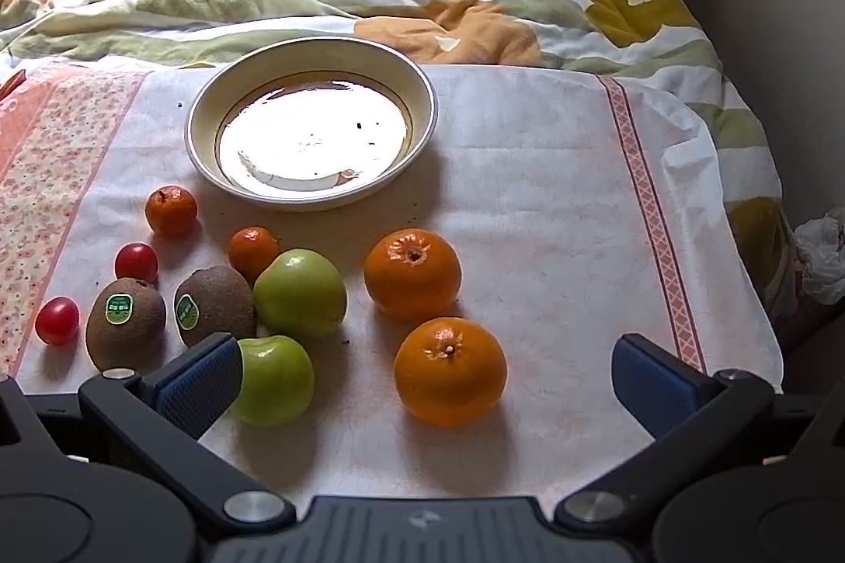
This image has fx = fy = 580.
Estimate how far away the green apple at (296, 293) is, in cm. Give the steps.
Real span ≈ 5.6 cm
Edges: (253, 293), (345, 293)
Span in the image = 345 - 253 = 92 px
Distance from the camera = focal length * real span / span in the image = 580 * 5.6 / 92 = 35.3 cm
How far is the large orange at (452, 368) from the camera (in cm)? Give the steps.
Real span ≈ 6.1 cm
Edges: (399, 395), (499, 345)
Span in the image = sqrt((499 - 399)^2 + (395 - 345)^2) = 112 px
Distance from the camera = focal length * real span / span in the image = 580 * 6.1 / 112 = 31.6 cm
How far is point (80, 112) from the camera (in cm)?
50.1
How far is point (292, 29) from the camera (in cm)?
87.1
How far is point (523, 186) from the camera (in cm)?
44.6
